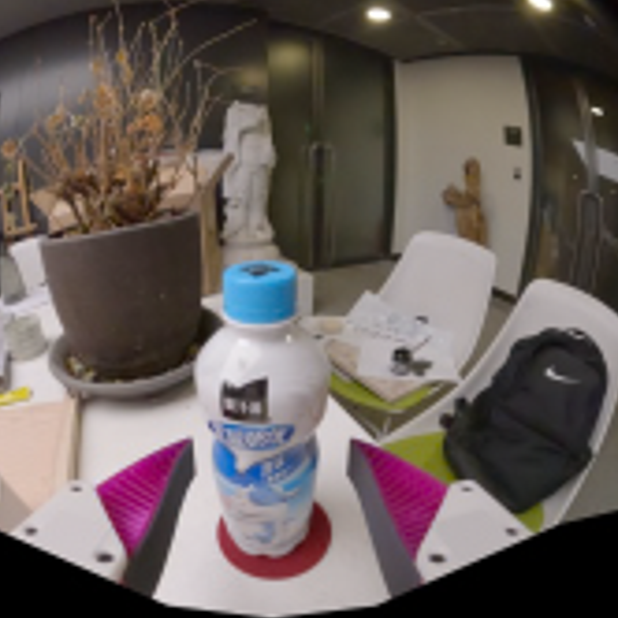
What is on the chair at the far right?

A black backpack with a white swoosh logo is on it.

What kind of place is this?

An indoor office or studio room

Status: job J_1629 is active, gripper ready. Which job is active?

Job J_1629

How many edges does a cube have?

A cube has twelve edges.

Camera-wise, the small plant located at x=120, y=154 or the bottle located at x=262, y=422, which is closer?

The bottle

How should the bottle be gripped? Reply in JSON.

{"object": "bottle", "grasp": "around the middle, from both sides", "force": "gentle", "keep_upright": true}

